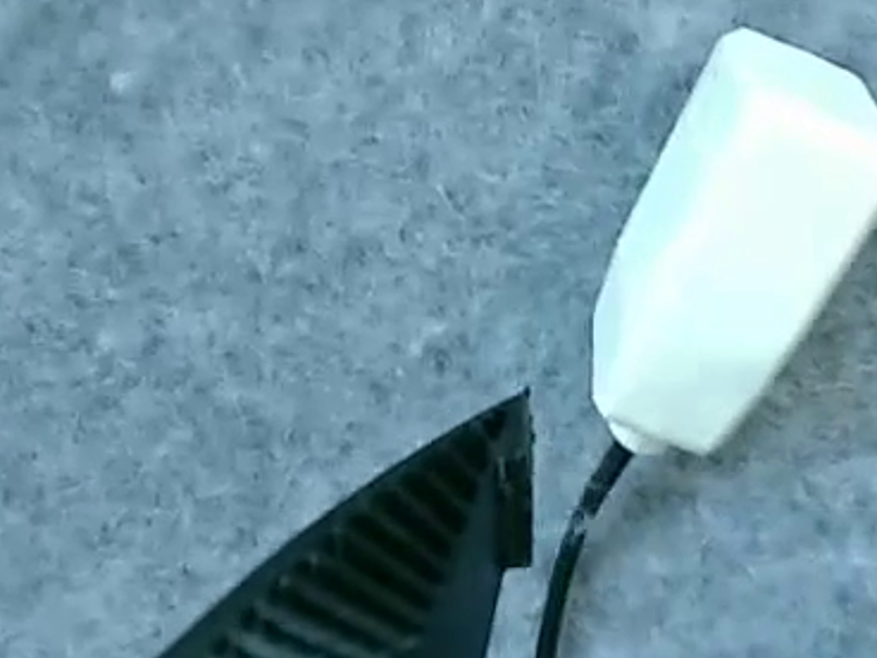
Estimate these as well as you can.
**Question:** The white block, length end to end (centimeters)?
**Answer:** 5.9 centimetres, roughly.

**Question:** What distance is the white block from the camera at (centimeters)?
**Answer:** 12.8 centimetres, roughly.

